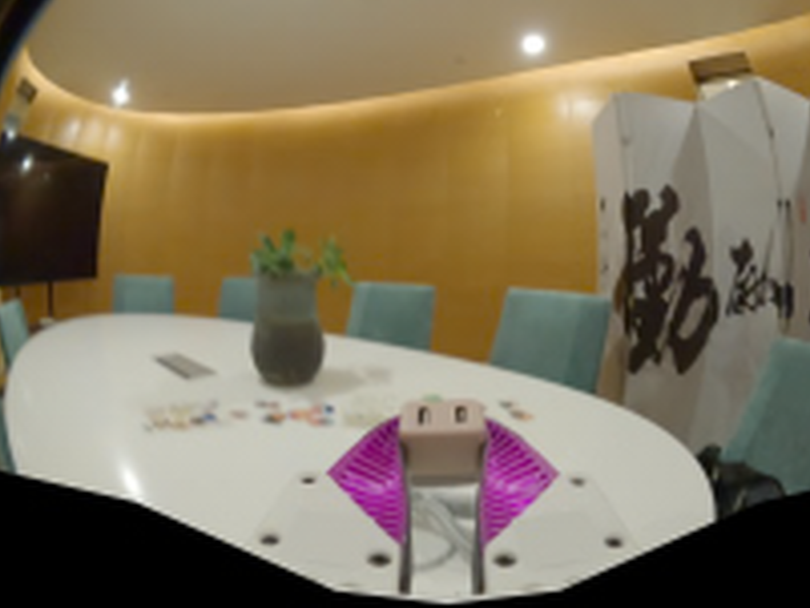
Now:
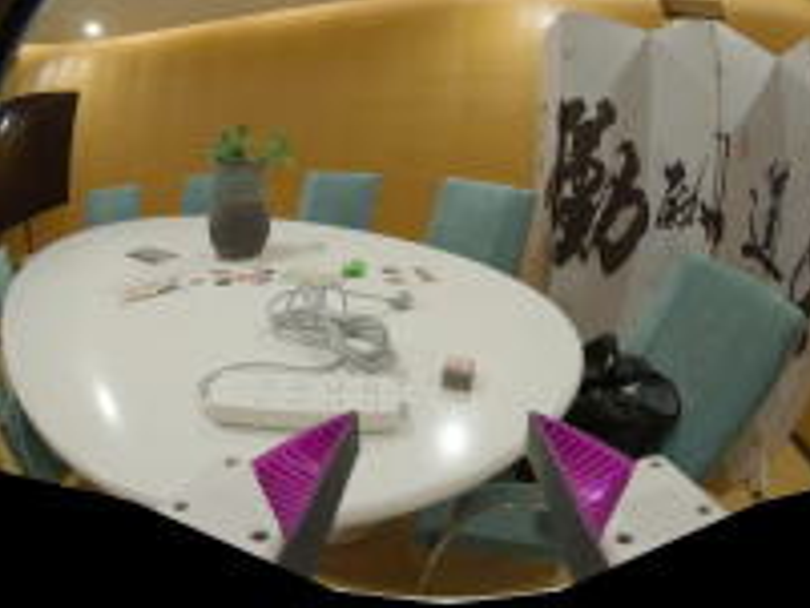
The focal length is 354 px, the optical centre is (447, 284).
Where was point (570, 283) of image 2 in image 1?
[645, 389]
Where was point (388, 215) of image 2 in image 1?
[440, 325]
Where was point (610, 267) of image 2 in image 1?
[683, 365]
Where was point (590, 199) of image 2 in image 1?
[662, 297]
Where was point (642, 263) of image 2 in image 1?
[715, 355]
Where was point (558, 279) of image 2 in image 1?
[633, 387]
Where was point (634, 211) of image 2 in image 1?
[704, 301]
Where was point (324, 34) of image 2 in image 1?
[363, 133]
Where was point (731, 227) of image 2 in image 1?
[799, 298]
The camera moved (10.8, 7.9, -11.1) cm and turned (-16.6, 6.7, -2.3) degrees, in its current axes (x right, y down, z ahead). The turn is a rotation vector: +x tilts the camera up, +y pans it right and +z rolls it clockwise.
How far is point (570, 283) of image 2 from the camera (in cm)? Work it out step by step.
In image 1: (645, 389)
Lens distortion: too large to triangulate
Depth ~ 155.2 cm
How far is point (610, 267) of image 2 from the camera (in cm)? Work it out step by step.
In image 1: (683, 365)
Lens distortion: too large to triangulate
Depth ~ 152.5 cm
